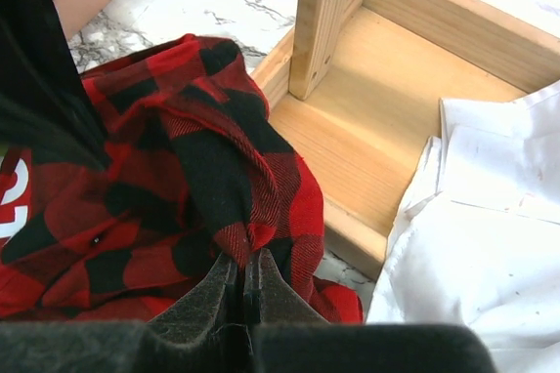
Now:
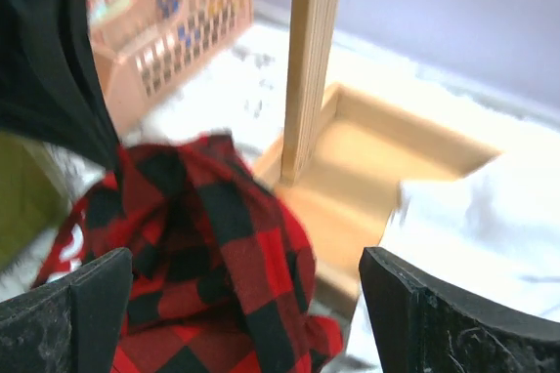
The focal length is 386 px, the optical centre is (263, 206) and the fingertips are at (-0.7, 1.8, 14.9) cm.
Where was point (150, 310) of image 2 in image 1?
[115, 276]
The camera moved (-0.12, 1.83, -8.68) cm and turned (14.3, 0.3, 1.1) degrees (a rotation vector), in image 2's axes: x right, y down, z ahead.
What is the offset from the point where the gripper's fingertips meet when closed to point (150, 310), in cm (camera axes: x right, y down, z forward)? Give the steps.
In image 1: (115, 276)
Lens distortion: small
With the camera's turn undone = (115, 276) rotated by (-14.3, -0.3, -1.1) degrees = (103, 386)
Parallax in y = 386 - 310 = 76 px
Pixels from centre = 386 - 206 = 180 px
Depth = (focal length * move down - pixels from centre * move ahead) / parallax = (386 * 1.83 - 180 * (-8.68)) / 76 = (706.38 - (-1562.4)) / 76 = 2268.78 / 76 = 29.9 cm
Right of the camera = (x - centre x) * depth / focal length = (150 - 263) * 29.9 / 386 = -8.8 cm
Down from the camera = (y - centre y) * depth / focal length = (310 - 206) * 29.9 / 386 = 8.1 cm
Offset = (right, down, depth) - fingertips = (-8.8, 8.1, 29.9) - (-0.7, 1.8, 14.9) = (-8.1, 6.3, 15.0) cm
Between the fingers? no
